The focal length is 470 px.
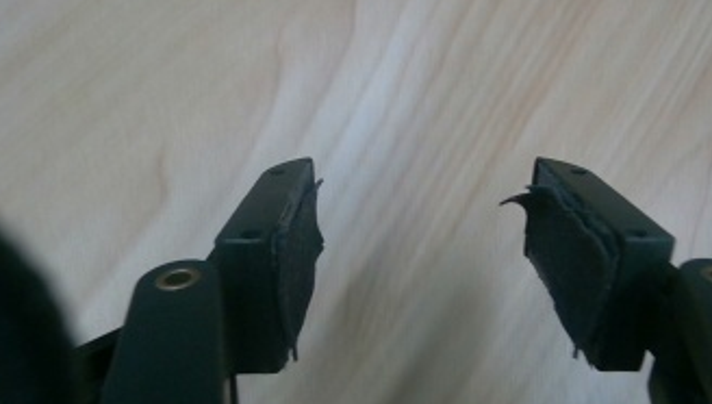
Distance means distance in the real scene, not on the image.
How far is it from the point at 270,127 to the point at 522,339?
9.6cm

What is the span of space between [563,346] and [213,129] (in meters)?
0.119

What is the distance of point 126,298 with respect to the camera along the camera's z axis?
13.2 centimetres

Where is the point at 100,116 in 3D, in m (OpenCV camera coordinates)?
(-0.081, -0.027, 0.156)

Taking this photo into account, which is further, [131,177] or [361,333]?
[131,177]

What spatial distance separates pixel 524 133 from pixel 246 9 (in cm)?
10.6

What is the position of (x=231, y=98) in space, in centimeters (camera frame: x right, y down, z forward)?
(-4.0, -3.3, 15.5)

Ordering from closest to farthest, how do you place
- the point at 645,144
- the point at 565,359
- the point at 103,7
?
1. the point at 565,359
2. the point at 645,144
3. the point at 103,7

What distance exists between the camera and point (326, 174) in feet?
0.463

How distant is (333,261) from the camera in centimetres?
13.0

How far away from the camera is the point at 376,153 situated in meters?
0.143

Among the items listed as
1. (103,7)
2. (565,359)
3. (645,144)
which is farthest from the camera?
(103,7)

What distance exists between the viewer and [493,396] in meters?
0.113

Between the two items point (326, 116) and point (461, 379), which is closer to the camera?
point (461, 379)

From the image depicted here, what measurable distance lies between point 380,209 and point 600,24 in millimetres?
102

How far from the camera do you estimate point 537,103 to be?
0.146 m

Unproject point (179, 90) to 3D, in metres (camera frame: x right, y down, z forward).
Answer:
(-0.057, -0.036, 0.158)

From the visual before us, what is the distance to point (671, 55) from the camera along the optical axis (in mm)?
149

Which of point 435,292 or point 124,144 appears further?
point 124,144

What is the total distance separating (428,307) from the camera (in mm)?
123

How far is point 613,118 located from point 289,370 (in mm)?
121

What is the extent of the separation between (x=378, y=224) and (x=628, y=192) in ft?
0.241

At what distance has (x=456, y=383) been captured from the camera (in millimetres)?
115
